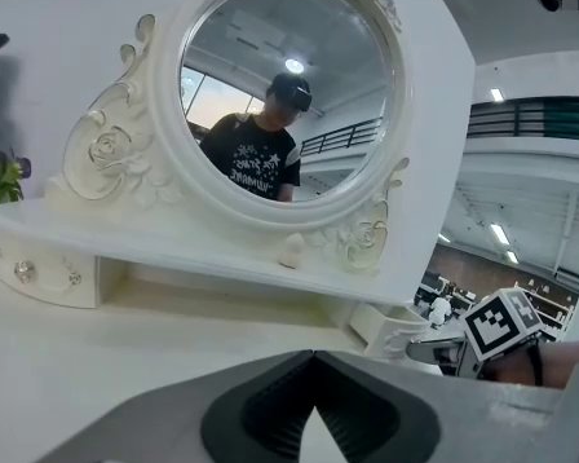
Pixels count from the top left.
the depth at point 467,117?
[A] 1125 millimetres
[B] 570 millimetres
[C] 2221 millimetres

B

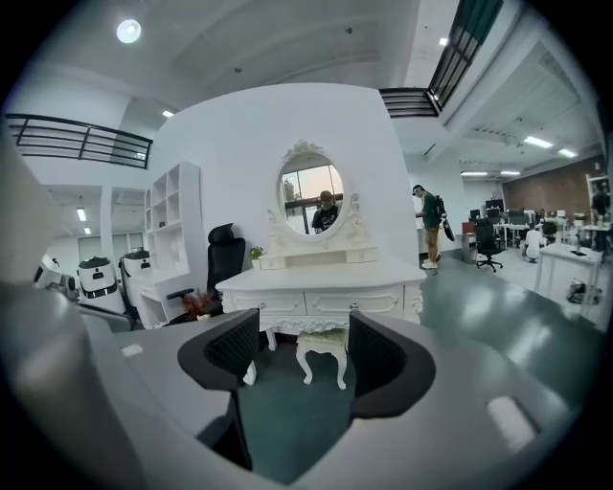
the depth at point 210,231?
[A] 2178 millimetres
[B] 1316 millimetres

B

